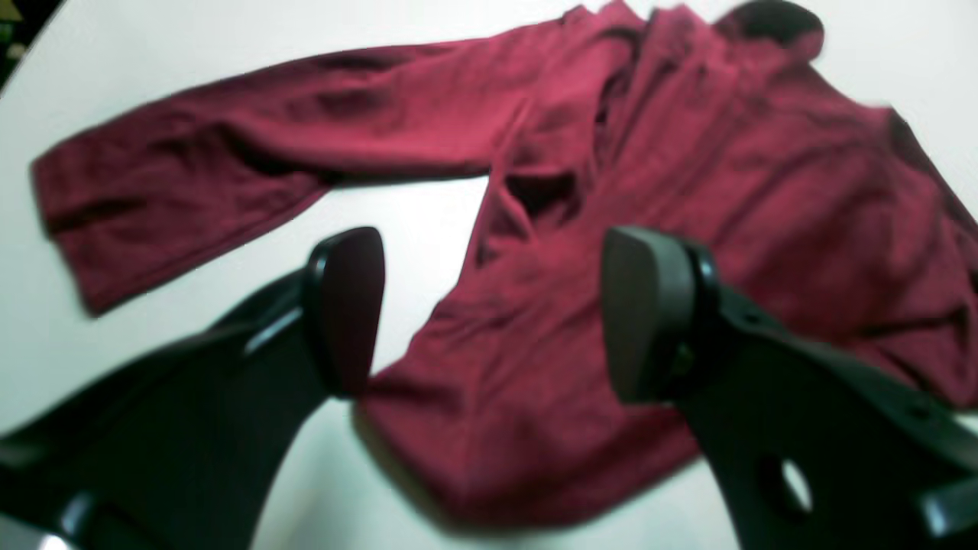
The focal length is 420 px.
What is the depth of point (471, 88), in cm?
24.2
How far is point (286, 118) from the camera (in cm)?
22.6
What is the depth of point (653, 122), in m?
0.19
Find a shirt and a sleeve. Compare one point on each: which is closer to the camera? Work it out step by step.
Shirt: pixel (663, 123), depth ≈ 19.4 cm
Sleeve: pixel (195, 173), depth ≈ 21.6 cm
Compare the depths: 19.4 < 21.6
Closer: shirt
